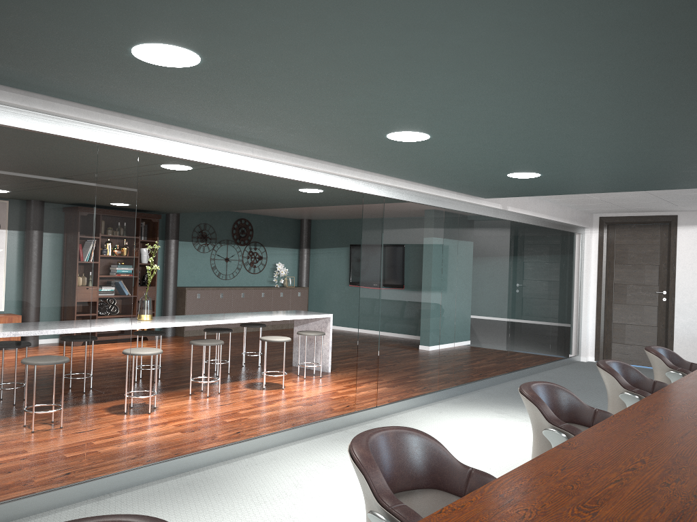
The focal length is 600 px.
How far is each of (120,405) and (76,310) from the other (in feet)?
1.96

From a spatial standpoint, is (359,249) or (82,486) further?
(359,249)

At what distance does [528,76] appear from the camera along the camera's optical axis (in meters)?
2.32

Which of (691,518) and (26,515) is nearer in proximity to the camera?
(691,518)

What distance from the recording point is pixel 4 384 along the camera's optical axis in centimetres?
286

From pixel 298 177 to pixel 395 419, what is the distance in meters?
2.22

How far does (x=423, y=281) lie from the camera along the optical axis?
18.5 feet

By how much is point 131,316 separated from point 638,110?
2.79 meters

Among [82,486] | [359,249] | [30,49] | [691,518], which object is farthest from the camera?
[359,249]

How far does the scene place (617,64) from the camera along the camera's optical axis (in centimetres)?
216

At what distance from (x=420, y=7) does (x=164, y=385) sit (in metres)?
5.25

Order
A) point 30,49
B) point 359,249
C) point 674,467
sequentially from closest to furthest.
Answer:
point 674,467
point 30,49
point 359,249

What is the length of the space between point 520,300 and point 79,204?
5.48 m

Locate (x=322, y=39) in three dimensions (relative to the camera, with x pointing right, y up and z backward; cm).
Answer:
(-9, 74, -202)

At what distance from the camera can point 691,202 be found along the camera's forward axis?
727 centimetres

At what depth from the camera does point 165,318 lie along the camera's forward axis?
19.4 ft

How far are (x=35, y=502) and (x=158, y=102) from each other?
205 cm

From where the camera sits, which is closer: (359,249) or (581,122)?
(581,122)

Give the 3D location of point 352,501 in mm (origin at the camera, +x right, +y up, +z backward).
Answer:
(20, -1307, -3268)

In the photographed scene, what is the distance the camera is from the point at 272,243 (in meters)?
12.1

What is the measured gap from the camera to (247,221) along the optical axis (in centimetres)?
1157

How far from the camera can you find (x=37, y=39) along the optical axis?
83.2 inches

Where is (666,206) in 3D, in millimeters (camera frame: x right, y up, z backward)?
(4090, 697, -7774)
